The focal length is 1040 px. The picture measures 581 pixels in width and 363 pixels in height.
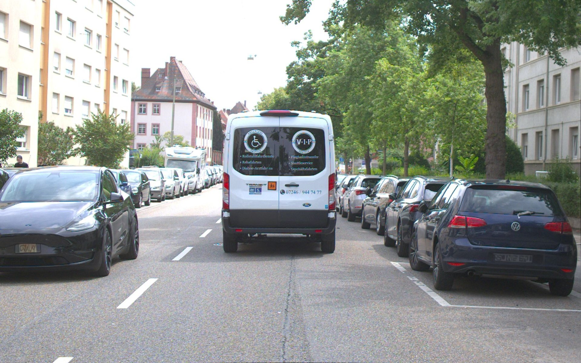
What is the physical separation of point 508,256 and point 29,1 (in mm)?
46035

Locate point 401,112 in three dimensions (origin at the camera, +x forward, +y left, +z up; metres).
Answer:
(54.74, -5.94, 3.42)

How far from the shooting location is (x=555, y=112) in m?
59.1

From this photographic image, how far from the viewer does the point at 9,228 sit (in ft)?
48.9

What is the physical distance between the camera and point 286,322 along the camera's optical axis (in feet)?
33.9

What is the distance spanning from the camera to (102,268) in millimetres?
15838

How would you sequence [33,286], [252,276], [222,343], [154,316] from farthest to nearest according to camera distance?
[252,276], [33,286], [154,316], [222,343]

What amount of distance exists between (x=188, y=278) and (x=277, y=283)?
4.51 ft

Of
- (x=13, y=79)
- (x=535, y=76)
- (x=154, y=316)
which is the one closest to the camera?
(x=154, y=316)

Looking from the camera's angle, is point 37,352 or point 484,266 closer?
point 37,352

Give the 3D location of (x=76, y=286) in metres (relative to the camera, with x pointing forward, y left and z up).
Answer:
(13.54, 2.77, -1.41)

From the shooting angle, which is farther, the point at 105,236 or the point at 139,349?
the point at 105,236

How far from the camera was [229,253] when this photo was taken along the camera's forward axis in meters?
18.5

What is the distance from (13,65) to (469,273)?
43508mm

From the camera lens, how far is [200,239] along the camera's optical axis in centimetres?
2191

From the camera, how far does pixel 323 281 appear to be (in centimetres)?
1393

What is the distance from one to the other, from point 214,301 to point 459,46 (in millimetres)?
27806

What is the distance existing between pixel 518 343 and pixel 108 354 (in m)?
3.80

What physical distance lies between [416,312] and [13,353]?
15.0 feet

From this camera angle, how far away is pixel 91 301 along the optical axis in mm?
12058

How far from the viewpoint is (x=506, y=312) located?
11683 mm

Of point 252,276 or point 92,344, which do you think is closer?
point 92,344

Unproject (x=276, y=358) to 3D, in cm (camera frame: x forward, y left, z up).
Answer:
(843, 10, -146)
